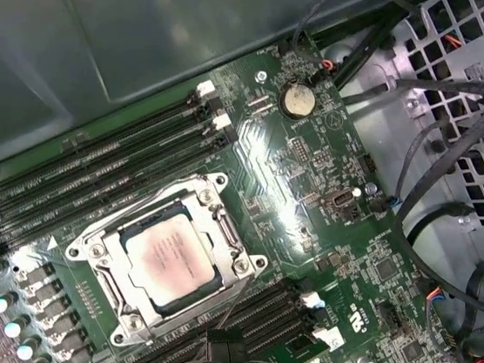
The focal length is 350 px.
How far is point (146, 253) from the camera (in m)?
0.19
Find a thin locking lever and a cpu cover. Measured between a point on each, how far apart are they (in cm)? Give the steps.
Thin locking lever: pixel (234, 307), depth ≈ 20.7 cm
Cpu cover: pixel (220, 226), depth ≈ 20.3 cm
Gap across the image ≈ 4.9 cm
Depth gap = 20.7 − 20.3 = 0.4 cm
Total distance = √(gap across the image² + depth gap²) = √(4.9² + 0.4²) = 4.9 cm
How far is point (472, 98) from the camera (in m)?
0.21
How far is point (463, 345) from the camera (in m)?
0.23
